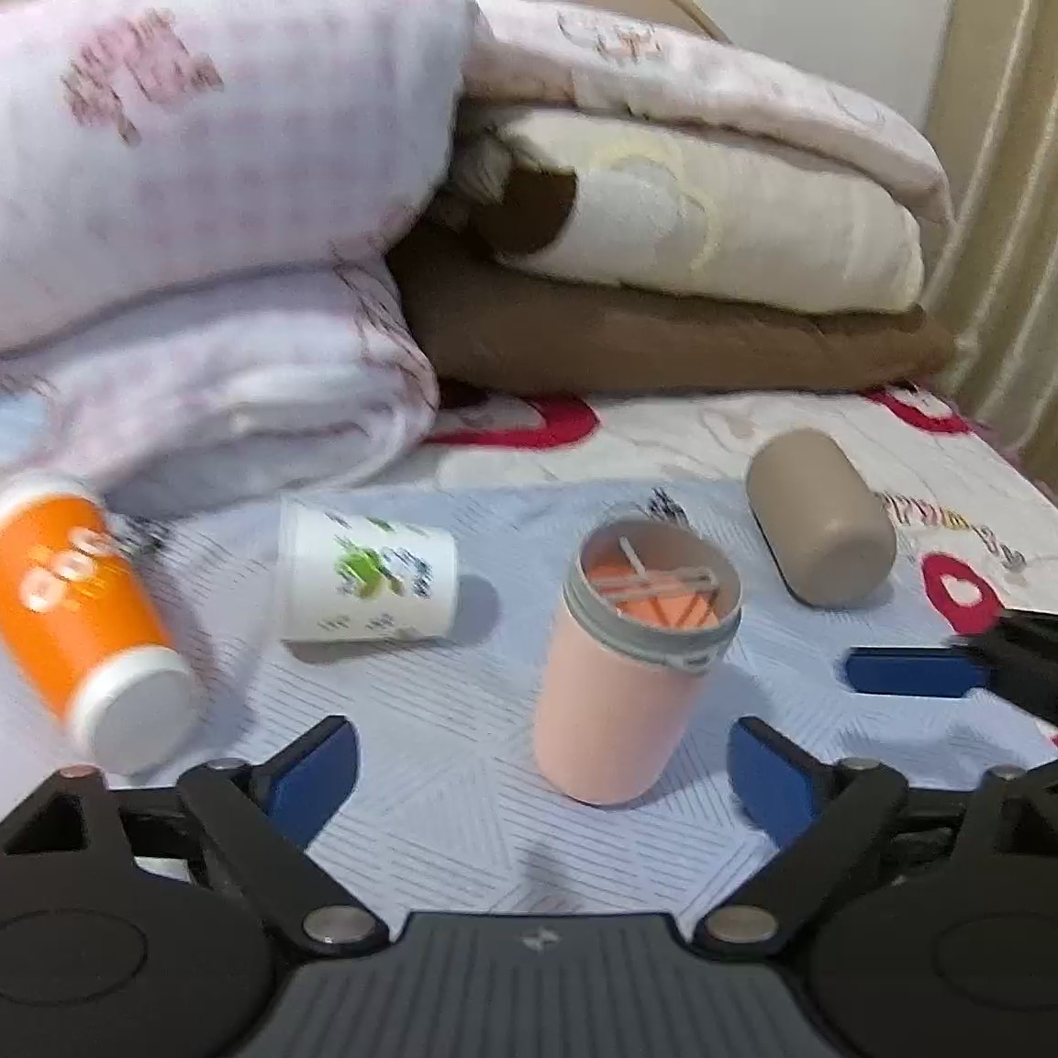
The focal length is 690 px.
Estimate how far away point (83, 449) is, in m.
0.34
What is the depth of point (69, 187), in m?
0.24
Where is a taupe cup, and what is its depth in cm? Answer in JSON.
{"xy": [818, 529], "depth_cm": 37.4}
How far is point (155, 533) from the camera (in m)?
0.35
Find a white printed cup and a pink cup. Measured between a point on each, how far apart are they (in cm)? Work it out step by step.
White printed cup: at (373, 584), depth ≈ 29.5 cm
Pink cup: at (616, 684), depth ≈ 22.4 cm
Gap in the image plane ≈ 10.3 cm
Depth gap = 29.5 − 22.4 = 7.1 cm
Straight-line distance = √(gap in the image plane² + depth gap²) = √(10.3² + 7.1²) = 12.5 cm
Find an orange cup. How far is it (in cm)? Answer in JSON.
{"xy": [70, 616], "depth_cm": 23.1}
